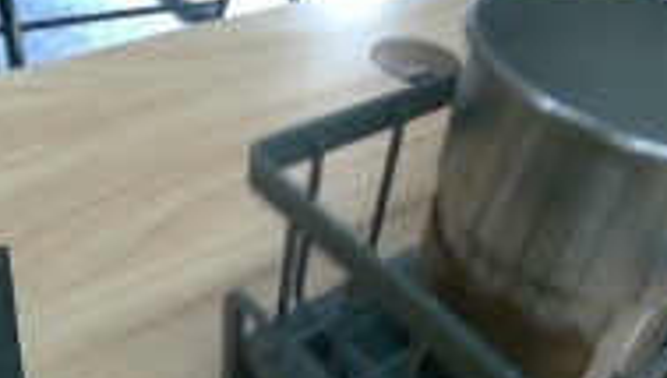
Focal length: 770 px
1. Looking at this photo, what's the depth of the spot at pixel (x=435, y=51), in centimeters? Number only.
43.5
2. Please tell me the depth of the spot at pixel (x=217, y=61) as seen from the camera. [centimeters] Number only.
39.5
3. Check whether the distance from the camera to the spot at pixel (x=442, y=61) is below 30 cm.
no
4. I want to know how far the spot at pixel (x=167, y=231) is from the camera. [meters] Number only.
0.294
